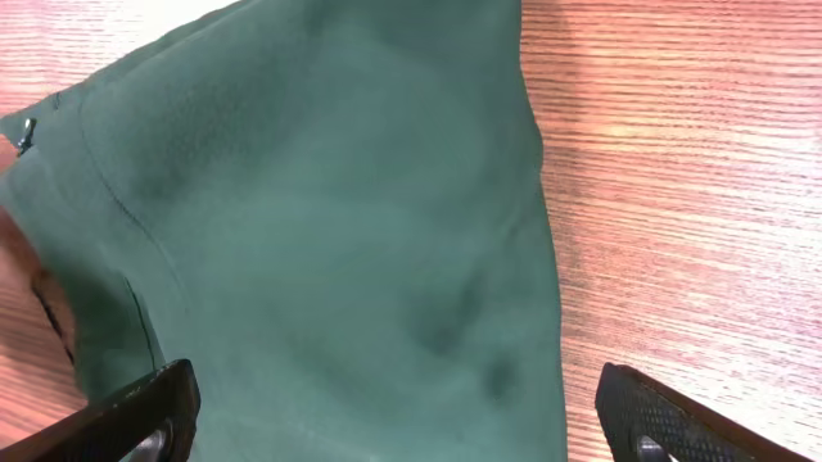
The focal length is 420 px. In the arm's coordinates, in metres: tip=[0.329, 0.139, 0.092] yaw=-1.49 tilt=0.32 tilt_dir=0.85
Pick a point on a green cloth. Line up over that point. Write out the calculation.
Green cloth: pixel (272, 191)
Where the gripper would land: (454, 269)
Offset right in the picture ~ -0.088 m
Offset up in the picture ~ 0.030 m
Picture right, in the arm's axes = (cos(yaw), sin(yaw)) = (cos(-1.49), sin(-1.49)) = (0.081, -0.997)
Picture up, in the arm's axes = (-sin(yaw), cos(yaw)) = (0.997, 0.081)
Move = offset right * picture right + offset up * picture up = -0.088 * (0.081, -0.997) + 0.030 * (0.997, 0.081) = (0.023, 0.090) m
New position = tip + move = (0.329, 0.139) + (0.023, 0.090) = (0.352, 0.229) m
Distance to move = sqrt(0.023**2 + 0.090**2) = 0.093 m
Already lined up (within 0.02 m)? 0.093 >= 0.02, so no
